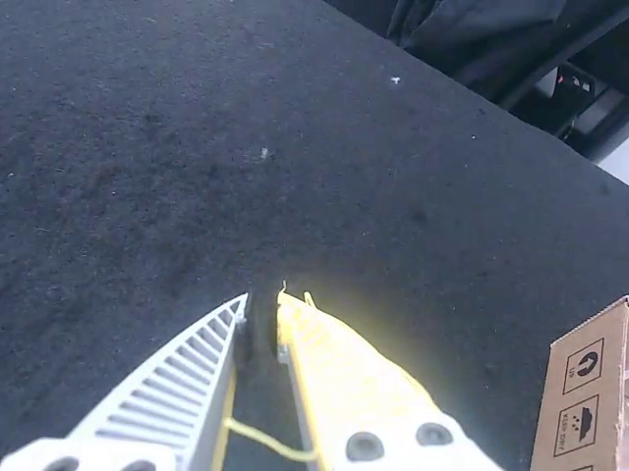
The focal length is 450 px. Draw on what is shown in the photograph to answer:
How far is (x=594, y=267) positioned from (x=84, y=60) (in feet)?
1.101

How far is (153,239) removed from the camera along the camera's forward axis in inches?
8.31

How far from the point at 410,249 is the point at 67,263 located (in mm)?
167

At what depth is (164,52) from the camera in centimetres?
28.8

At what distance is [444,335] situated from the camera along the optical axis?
218 mm

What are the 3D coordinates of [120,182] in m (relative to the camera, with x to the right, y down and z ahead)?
(-0.091, -0.024, 0.223)

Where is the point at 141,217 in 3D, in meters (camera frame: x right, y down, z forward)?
(-0.078, -0.006, 0.216)

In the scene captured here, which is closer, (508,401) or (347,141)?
(508,401)

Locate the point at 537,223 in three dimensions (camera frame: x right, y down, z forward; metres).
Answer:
(0.153, -0.004, 0.293)

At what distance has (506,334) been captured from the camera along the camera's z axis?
229mm

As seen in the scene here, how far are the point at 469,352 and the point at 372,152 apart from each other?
134 mm

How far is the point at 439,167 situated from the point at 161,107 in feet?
0.587

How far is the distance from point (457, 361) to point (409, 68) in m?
0.250

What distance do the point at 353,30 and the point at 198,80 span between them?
16.4cm

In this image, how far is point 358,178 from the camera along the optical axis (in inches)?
10.51

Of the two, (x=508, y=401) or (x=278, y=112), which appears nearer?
(x=508, y=401)

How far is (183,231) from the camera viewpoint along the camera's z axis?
21.8 cm

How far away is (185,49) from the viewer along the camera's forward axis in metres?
0.295

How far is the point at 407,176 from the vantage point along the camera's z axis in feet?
0.924

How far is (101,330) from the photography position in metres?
0.181

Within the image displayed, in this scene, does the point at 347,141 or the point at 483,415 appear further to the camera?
the point at 347,141
